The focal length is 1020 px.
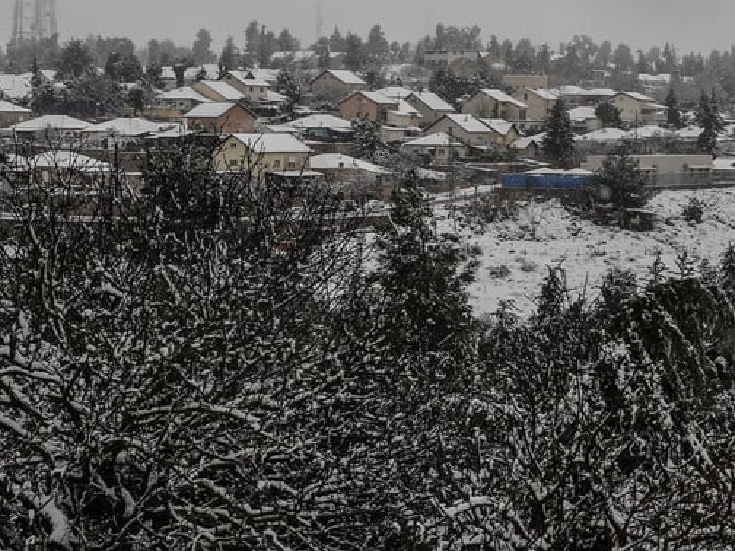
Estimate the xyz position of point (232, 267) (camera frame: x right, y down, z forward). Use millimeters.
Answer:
(-1718, -112, 13468)

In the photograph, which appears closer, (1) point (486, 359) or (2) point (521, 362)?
(2) point (521, 362)

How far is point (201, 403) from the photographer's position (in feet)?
37.5

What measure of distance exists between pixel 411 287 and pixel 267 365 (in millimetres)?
19140

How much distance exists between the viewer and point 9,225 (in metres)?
15.5

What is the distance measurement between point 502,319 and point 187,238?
655 inches

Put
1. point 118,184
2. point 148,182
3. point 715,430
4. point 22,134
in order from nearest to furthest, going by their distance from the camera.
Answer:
point 715,430
point 118,184
point 148,182
point 22,134

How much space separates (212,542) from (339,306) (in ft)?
21.4

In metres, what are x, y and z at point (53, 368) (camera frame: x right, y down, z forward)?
(-3.37, 0.99, 11.50)

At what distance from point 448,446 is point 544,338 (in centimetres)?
444

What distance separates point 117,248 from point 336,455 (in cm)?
439

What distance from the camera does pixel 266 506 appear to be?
11838mm

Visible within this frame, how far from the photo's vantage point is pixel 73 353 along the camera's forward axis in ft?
40.5

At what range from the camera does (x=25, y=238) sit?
45.3 ft

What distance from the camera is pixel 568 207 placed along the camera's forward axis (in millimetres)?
73763

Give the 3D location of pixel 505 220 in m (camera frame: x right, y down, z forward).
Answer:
(9.60, -3.78, 70.07)

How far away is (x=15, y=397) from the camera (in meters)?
11.3

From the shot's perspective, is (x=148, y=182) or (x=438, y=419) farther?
(x=148, y=182)

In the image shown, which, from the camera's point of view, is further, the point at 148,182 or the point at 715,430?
the point at 148,182

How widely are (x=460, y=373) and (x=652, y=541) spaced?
7684 mm

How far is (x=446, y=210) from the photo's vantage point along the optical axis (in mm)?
70400

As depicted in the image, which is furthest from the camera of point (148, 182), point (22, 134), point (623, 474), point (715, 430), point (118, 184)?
point (22, 134)

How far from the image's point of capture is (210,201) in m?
18.0
